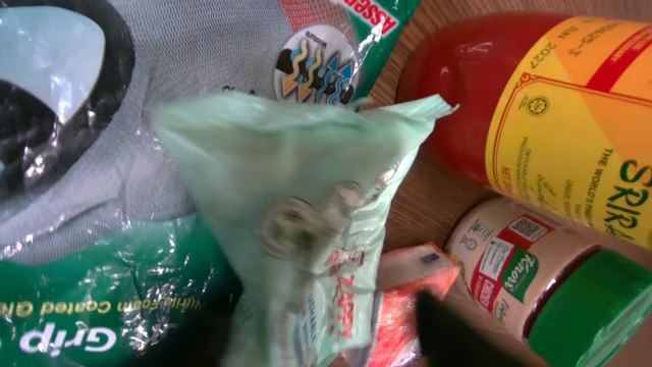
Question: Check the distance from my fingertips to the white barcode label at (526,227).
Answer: about 0.136 m

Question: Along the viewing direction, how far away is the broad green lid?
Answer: about 0.140 m

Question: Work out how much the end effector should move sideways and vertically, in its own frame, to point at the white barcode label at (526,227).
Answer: right by 0.108 m / down by 0.027 m

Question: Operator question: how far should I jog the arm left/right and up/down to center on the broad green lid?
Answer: right by 0.116 m / down by 0.038 m

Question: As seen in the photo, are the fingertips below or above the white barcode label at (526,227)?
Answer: below

